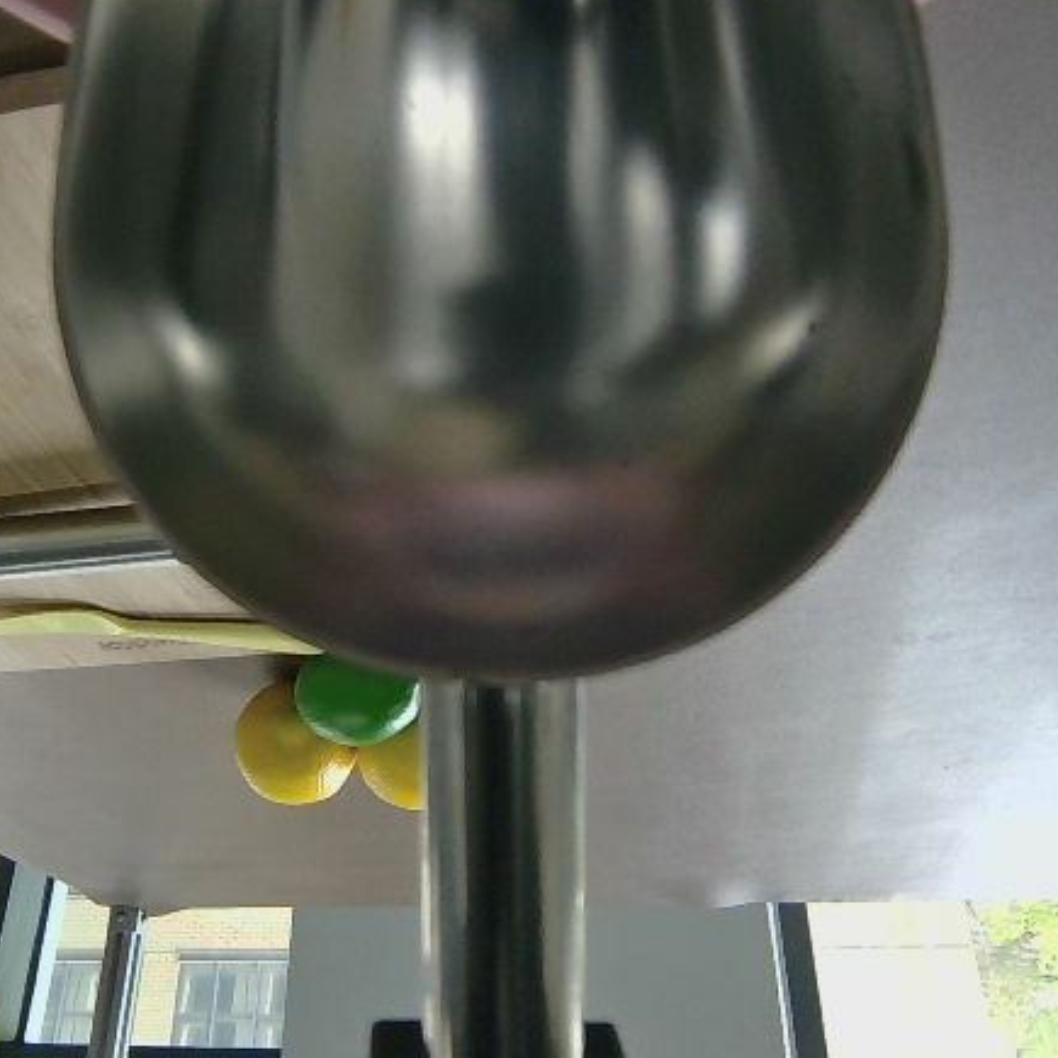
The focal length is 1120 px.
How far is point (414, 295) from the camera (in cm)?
8.6
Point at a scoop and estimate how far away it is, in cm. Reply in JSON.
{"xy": [504, 220], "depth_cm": 8.5}
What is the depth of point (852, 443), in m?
0.096
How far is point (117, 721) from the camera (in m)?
0.689
